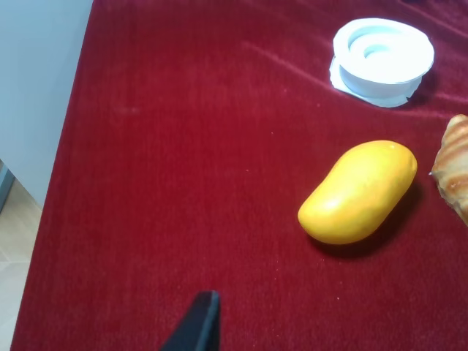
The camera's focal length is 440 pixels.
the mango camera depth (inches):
13.7
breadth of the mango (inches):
2.2
